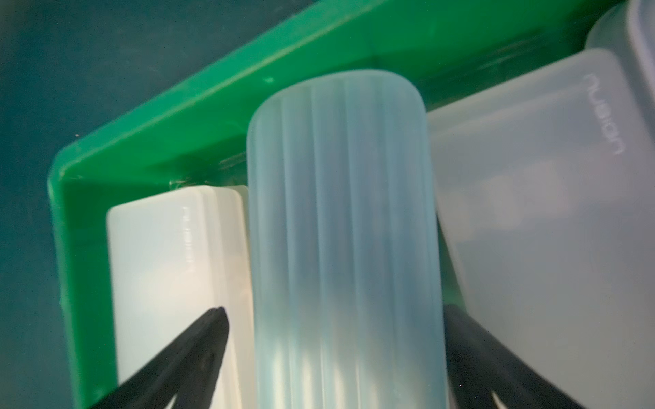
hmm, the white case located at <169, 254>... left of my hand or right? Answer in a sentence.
To bring the tool in line with the white case located at <169, 254>, nudge it left.

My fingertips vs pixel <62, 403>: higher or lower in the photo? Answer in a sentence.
The fingertips are higher in the photo.

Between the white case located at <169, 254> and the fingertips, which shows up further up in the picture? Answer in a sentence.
The white case located at <169, 254> is further up in the picture.

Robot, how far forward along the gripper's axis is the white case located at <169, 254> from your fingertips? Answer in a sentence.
The fingertips would draw level with the white case located at <169, 254> after a forward move of 2.2 cm.

